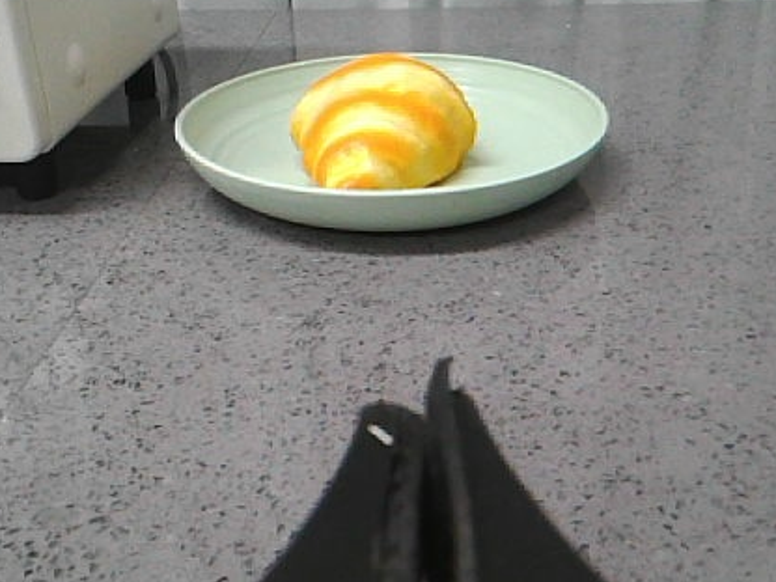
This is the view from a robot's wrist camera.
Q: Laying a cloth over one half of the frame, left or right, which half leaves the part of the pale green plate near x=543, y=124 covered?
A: right
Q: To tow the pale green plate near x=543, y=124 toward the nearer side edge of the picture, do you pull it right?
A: yes
